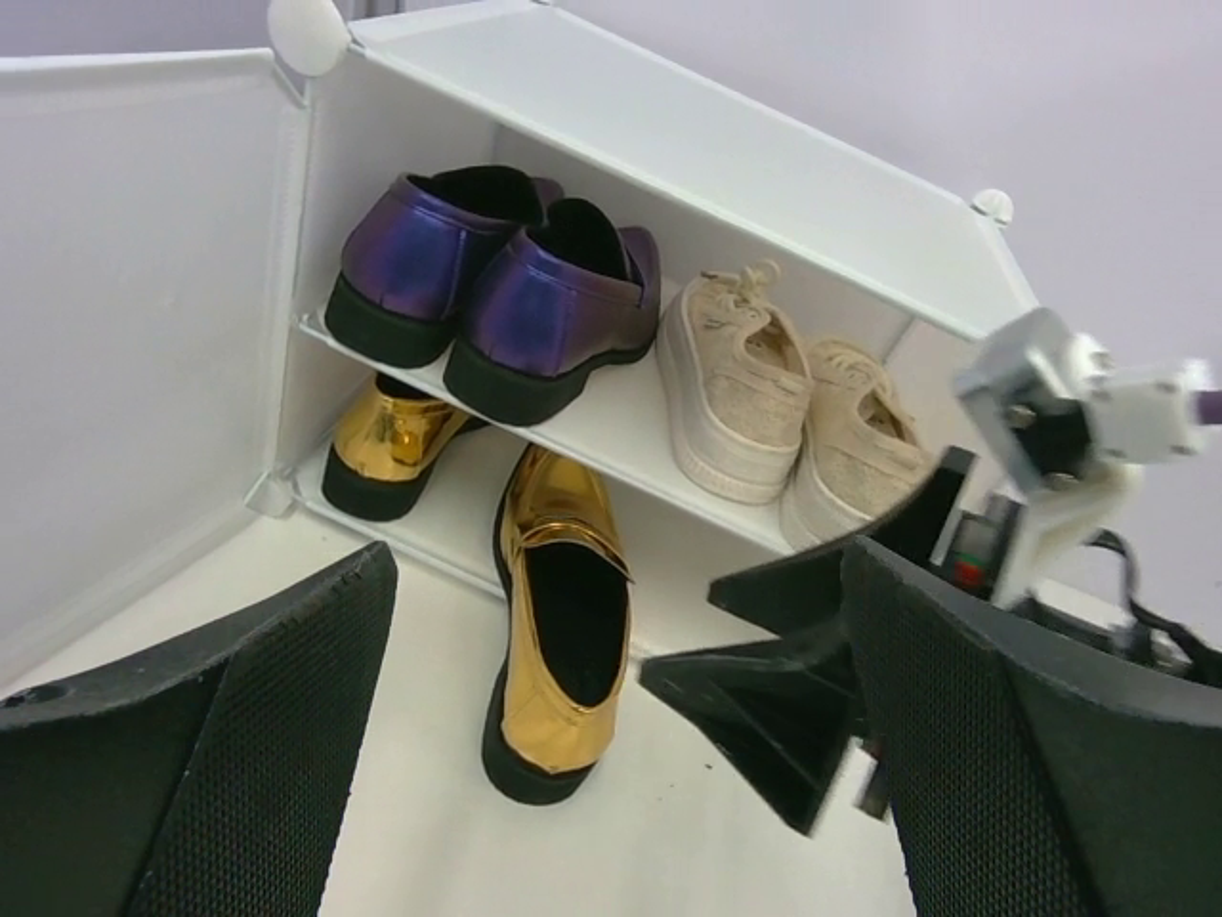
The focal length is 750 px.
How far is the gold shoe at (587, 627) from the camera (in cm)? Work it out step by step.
Real size ≈ 7.3 cm
Endpoints: (509, 624), (631, 630)
Size in pixels = sqrt((631 - 509)^2 + (630 - 624)^2) = 122 px
Distance = focal length * real size / size in pixels = 750 * 7.3 / 122 = 44.9 cm
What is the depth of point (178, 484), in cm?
43.1
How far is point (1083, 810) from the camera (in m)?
0.070
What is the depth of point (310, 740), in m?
0.109
